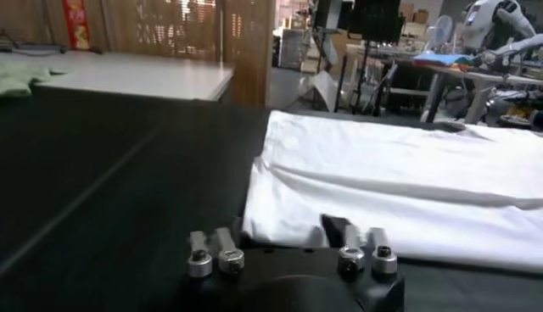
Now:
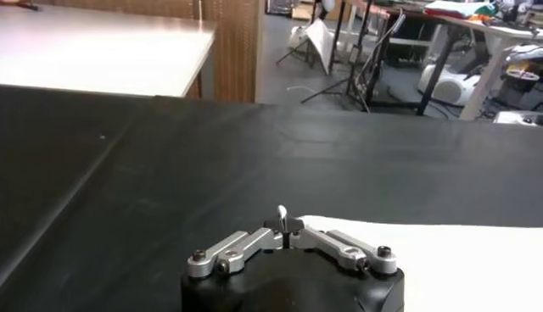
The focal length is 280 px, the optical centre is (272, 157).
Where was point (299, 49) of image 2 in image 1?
[306, 97]
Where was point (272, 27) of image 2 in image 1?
[282, 78]
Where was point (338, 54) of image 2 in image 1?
[343, 102]
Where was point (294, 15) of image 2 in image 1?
[302, 69]
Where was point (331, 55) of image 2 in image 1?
[335, 102]
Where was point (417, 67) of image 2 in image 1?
[417, 114]
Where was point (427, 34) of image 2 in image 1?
[425, 85]
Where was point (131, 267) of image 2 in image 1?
[185, 164]
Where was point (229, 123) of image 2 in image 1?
[242, 114]
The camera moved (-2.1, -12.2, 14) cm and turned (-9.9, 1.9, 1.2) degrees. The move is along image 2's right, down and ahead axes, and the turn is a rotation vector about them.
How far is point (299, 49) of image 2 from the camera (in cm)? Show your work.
Same point in image 1: (306, 97)
Lens distortion: small
Corrected for the turn = (306, 97) rotated by (9.9, -1.9, -1.2) degrees = (296, 44)
Disparity in y = 44 - 49 = -5 px, too small to triangulate
Estimated depth ~ 359.2 cm
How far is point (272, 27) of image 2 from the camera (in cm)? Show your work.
Same point in image 1: (282, 78)
Lens distortion: small
Corrected for the turn = (282, 78) rotated by (9.9, -1.9, -1.2) degrees = (271, 22)
Disparity in y = 22 - 27 = -5 px, too small to triangulate
Estimated depth ~ 468.5 cm
